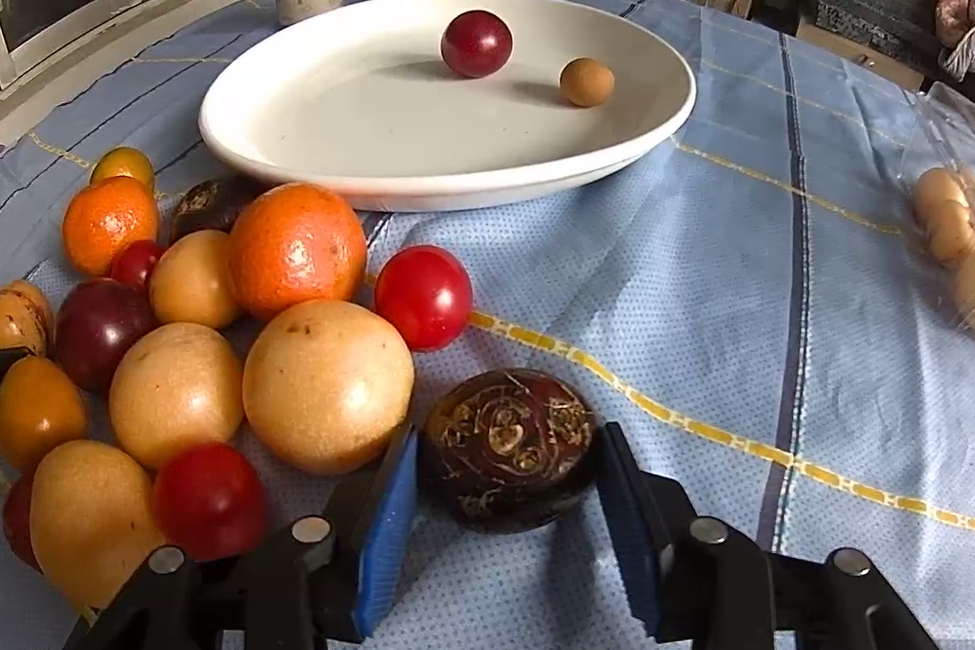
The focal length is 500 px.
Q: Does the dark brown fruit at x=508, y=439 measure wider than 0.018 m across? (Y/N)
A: Y
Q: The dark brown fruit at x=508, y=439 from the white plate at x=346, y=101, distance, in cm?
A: It's about 23 cm.
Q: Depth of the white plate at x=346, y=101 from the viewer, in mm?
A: Estimated at 254 mm.
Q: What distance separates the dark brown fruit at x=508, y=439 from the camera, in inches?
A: The camera is 4 in from the dark brown fruit at x=508, y=439.
